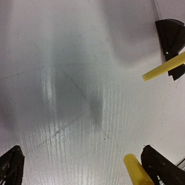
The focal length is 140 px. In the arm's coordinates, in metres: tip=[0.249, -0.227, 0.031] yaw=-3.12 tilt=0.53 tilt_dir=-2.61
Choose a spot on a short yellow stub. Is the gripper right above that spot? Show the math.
Short yellow stub: at (134, 171)
Spot straight below the gripper: (67, 132)
Gap right in the image ≈ 0.023 m
Gap up in the image ≈ -0.005 m
Image right, in the arm's axes = (cos(yaw), sin(yaw)) = (cos(-3.12), sin(-3.12)) = (-1.000, -0.022)
Image up, in the arm's axes = (-sin(yaw), cos(yaw)) = (0.022, -1.000)
Move = gap right × image right + gap up × image up = 0.023 × (-1.000, -0.022) + (-0.005) × (0.022, -1.000) = (-0.023, 0.004) m
Target = tip + move = (0.249, -0.227) + (-0.023, 0.004) = (0.226, -0.223) m
Distance to move = √((-0.023)² + 0.004²) = 0.023 m
Lined up (within 0.02 m)? 0.023 ≥ 0.02, so no
